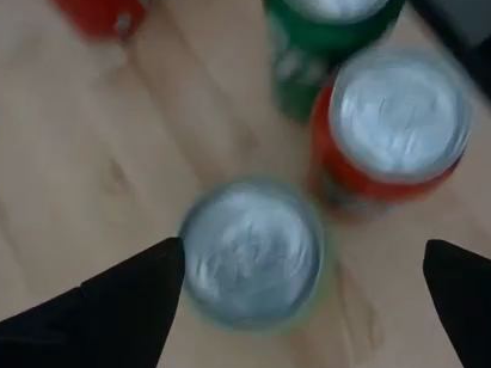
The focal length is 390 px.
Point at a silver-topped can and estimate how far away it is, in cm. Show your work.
Location: (251, 253)
Edge pixels: (252, 178), (252, 329)
Size in the image = 329 − 178 = 151 px
Real size ≈ 5.3 cm
Depth = focal length × real size / size in the image = 390 × 5.3 / 151 = 13.7 cm
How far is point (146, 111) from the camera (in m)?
0.28
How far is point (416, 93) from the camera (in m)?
0.15
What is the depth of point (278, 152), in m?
0.27
